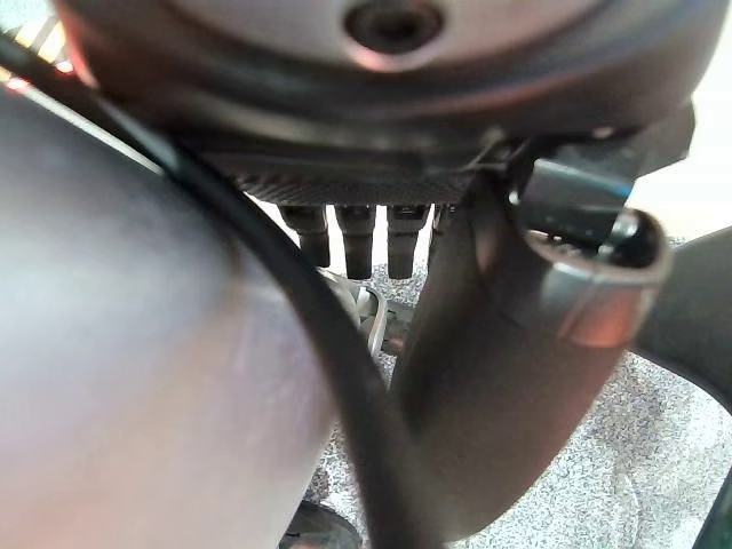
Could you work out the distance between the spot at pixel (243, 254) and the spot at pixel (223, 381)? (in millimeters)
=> Best guess: 25mm.
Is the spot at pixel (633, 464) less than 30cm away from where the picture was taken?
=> no
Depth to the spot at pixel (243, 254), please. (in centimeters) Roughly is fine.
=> It's 7cm away.
